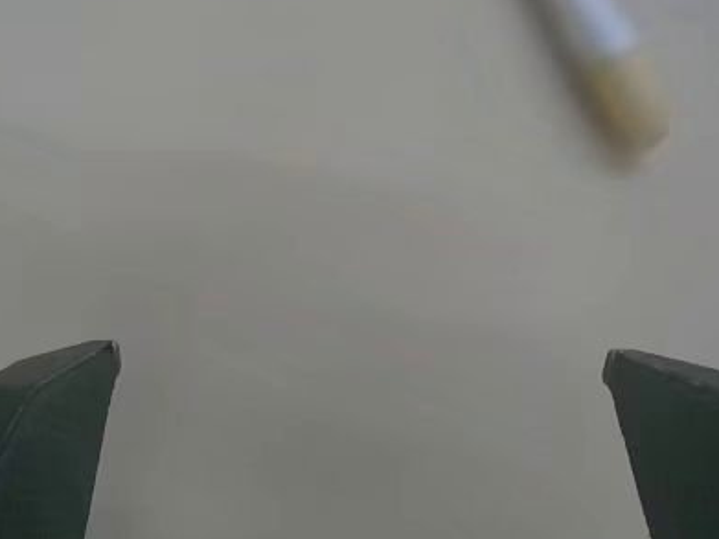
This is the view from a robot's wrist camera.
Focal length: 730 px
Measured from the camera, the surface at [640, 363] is 9.4 centimeters away.
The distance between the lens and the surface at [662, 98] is 17.5 centimeters.
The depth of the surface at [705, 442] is 7.8 centimeters.
